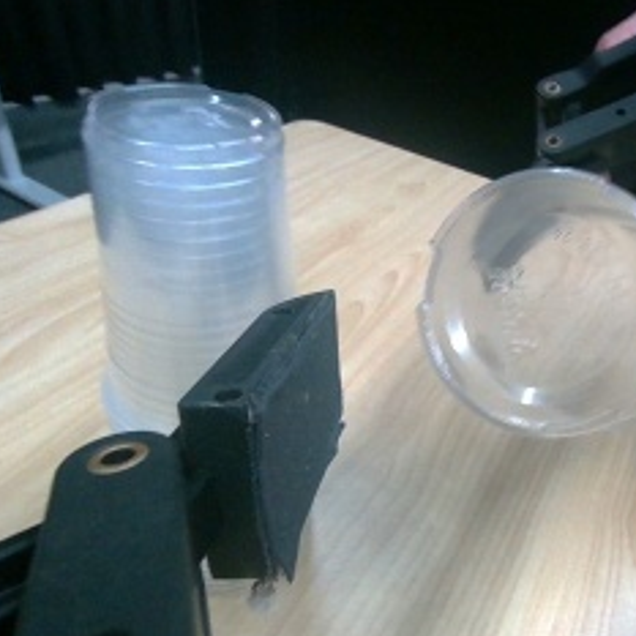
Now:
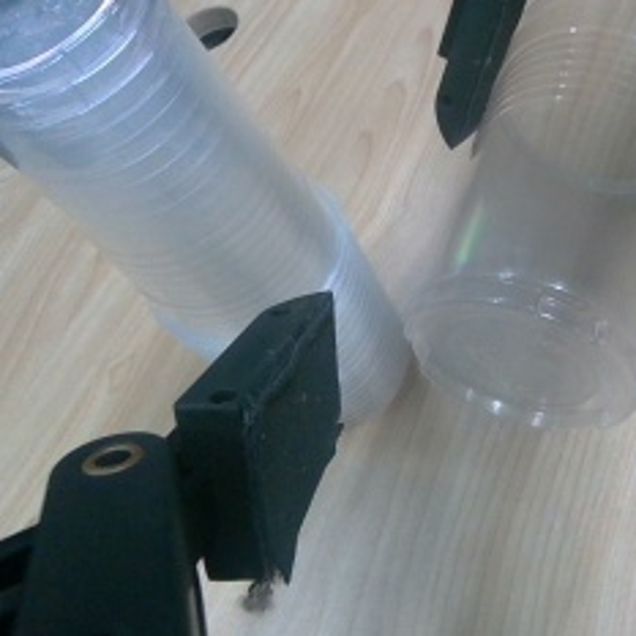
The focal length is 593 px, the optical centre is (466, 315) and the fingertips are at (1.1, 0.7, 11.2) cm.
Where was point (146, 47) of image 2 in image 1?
[260, 170]
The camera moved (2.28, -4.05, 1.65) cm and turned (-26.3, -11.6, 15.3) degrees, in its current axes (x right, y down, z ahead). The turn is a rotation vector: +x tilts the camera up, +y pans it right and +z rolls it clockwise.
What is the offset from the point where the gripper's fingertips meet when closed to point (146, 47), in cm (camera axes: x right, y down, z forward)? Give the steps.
Same point in image 1: (260, 170)
Lens distortion: small
Without the rotation = (260, 170) rotated by (26.3, 11.6, -15.3) degrees = (281, -96)
Shift in y = -96 − 47 = -143 px
Pixels from centre = -96 − 315 = -411 px
Depth = (focal length × move down − pixels from centre × move ahead) / shift = (593 × (-4.05) − (-411) × 1.65) / (-143) = (-2401.65 − (-678.15)) / (-143) = -1723.5 / (-143) = 12.1 cm
Right of the camera = (x − centre x) × depth / focal length = (146 − 466) × 12.1 / 593 = -6.5 cm
Down from the camera = (y − centre y) × depth / focal length = (47 − 315) × 12.1 / 593 = -5.5 cm
Offset = (right, down, depth) − fingertips = (-6.5, -5.5, 12.1) − (1.1, 0.7, 11.2) = (-7.6, -6.2, 0.9) cm
Between the fingers? no
